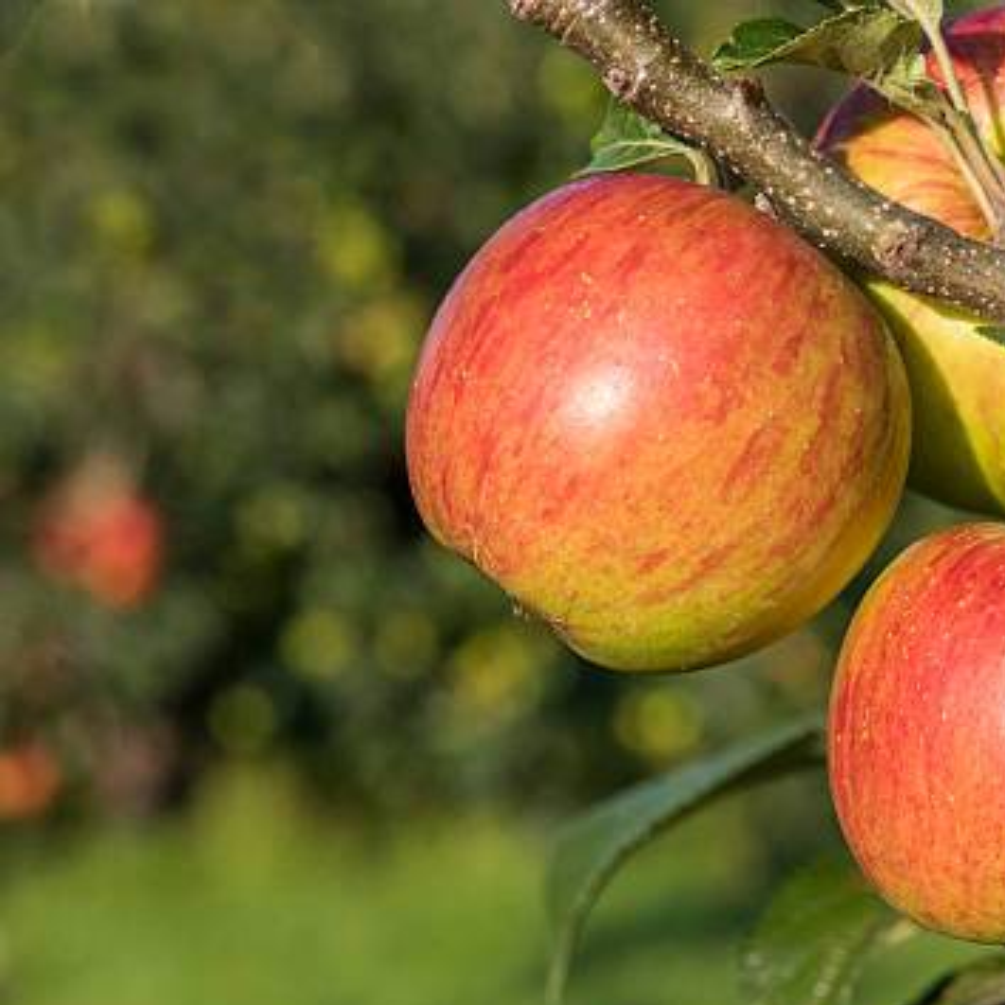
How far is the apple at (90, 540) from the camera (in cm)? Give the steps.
Opposite edges: (111, 455), (111, 607)
True span ~ 12.5 cm
Span in pixels = 607 - 455 = 152 px
Focal length ~ 5150 px
Distance = focal length * true span / span in pixels = 5150 * 12.5 / 152 = 423.5 cm
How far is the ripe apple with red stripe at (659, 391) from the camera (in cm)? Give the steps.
Opposite edges: (405, 420), (910, 420)
True span ~ 7.1 cm
Span in pixels = 910 - 405 = 505 px
Distance = focal length * true span / span in pixels = 5150 * 7.1 / 505 = 72.4 cm
